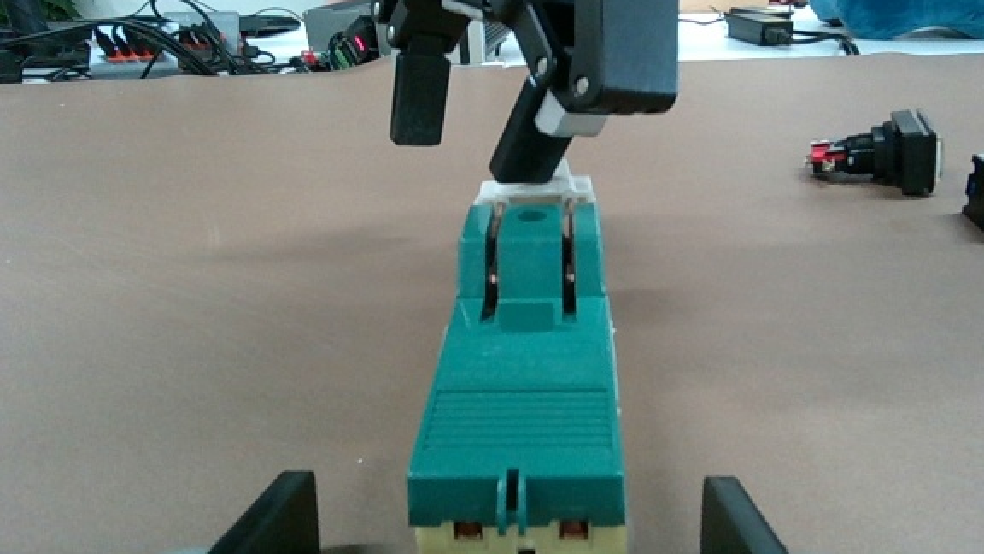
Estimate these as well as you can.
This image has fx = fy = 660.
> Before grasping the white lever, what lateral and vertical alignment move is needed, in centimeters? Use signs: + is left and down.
(-0.7, -8.1)
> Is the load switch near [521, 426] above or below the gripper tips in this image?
above
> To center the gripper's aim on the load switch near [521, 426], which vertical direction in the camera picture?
up
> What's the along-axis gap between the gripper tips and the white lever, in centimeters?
6.6
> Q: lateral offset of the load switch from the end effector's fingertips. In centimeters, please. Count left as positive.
-0.4
